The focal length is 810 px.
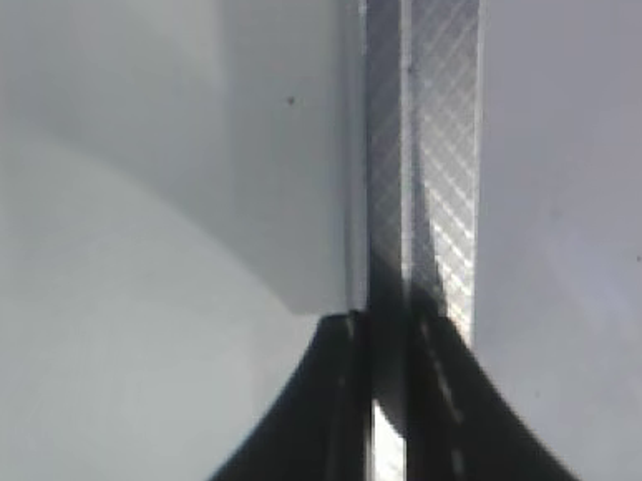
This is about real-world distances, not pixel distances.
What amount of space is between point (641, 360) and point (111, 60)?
116mm

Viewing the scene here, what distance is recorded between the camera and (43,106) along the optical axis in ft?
0.425

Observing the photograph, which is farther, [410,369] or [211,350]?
[211,350]

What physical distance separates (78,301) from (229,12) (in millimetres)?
57

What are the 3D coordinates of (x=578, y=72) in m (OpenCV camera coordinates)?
(0.044, -0.029, 0.136)

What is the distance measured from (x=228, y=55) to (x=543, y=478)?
81 millimetres

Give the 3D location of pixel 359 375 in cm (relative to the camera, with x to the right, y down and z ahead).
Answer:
(0.5, 1.7, 10.5)

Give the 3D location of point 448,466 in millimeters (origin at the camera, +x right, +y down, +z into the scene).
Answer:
(13, 22, 82)

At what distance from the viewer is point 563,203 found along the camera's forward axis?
5.75 inches

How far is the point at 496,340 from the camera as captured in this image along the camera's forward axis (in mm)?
157

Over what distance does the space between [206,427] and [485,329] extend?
0.188 feet

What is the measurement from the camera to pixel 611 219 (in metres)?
0.149

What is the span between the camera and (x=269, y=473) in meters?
0.081

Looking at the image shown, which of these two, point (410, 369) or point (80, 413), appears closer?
point (410, 369)

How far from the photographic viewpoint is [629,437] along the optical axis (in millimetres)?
174

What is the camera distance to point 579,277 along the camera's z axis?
0.503ft

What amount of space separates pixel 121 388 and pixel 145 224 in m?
0.034

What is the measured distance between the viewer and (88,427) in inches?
6.32

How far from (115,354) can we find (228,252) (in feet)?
0.092

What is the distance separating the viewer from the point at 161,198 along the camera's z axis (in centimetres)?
14.0
